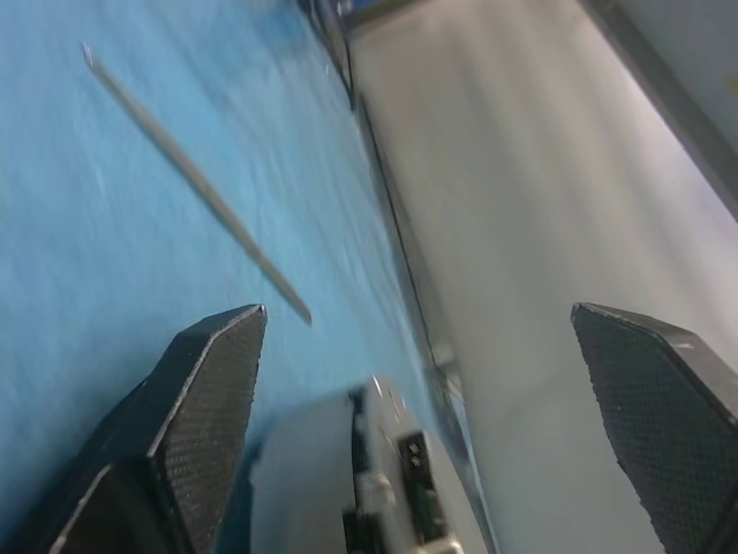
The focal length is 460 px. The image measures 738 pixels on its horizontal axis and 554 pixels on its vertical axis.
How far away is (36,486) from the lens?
2.63 inches

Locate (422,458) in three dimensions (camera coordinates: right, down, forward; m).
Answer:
(0.014, 0.043, 0.109)

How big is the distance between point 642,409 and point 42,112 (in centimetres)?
13.0

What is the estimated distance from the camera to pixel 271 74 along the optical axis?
305 millimetres

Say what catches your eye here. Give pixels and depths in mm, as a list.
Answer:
- thin metal rod [195, 184]: 148 mm

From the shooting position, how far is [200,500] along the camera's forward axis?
69 mm

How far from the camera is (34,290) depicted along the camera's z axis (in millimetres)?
77

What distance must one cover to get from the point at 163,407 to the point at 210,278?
80 millimetres

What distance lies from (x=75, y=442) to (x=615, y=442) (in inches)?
3.88

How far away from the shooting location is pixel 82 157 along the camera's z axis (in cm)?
10.0

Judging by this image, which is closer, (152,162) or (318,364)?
(152,162)

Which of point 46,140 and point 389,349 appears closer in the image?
point 46,140

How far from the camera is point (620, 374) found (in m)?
0.085

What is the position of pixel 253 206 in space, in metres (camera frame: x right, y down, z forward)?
(-0.048, -0.032, 0.191)

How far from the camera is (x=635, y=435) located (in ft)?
0.264

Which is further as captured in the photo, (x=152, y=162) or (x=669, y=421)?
(x=152, y=162)

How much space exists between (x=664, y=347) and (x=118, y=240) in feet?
0.361

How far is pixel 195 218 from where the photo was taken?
0.141 meters
